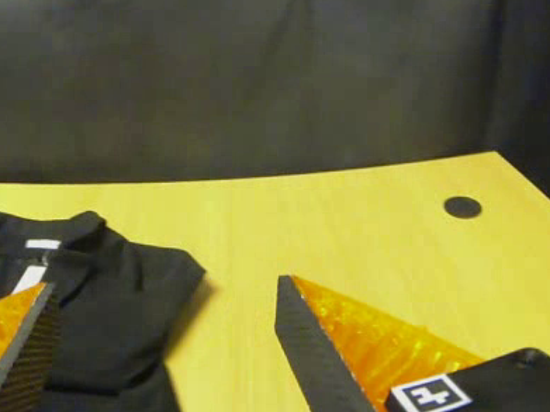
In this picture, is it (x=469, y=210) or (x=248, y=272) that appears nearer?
(x=248, y=272)

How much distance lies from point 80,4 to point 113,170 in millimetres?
307

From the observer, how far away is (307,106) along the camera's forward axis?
70.3 centimetres

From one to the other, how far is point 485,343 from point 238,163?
493 millimetres

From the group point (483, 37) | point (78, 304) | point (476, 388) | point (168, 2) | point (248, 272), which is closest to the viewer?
point (476, 388)

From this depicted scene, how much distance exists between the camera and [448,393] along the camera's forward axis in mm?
85

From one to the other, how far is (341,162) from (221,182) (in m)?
0.204

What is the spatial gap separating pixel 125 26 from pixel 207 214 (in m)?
0.330

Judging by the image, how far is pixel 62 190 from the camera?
0.665 metres

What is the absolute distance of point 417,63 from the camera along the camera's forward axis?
69.2 centimetres

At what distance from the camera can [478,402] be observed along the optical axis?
81 millimetres

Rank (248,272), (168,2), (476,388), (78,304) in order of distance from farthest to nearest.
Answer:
1. (168,2)
2. (248,272)
3. (78,304)
4. (476,388)

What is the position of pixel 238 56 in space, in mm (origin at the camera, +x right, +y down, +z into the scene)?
(-47, -247, 647)

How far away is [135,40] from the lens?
61.1 centimetres

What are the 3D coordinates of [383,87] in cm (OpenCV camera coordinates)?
(17.9, -20.3, 70.4)

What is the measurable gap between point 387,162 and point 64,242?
0.527 meters

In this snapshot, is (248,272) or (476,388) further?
(248,272)

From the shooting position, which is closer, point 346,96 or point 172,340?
point 172,340

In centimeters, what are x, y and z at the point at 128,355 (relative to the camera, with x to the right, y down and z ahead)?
(-11.7, 15.1, 37.2)

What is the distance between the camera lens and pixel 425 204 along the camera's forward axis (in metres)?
0.629

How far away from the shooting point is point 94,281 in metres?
0.468

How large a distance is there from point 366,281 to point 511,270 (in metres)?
0.179

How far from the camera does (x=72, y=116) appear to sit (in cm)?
66.2
